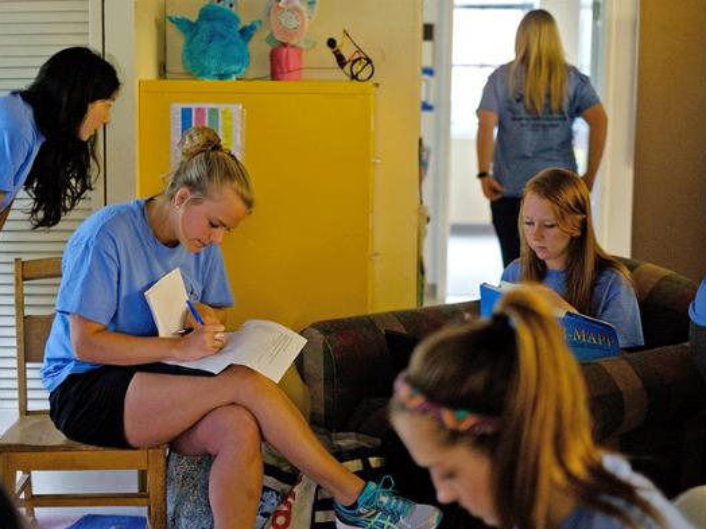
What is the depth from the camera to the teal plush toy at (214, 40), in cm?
355.9
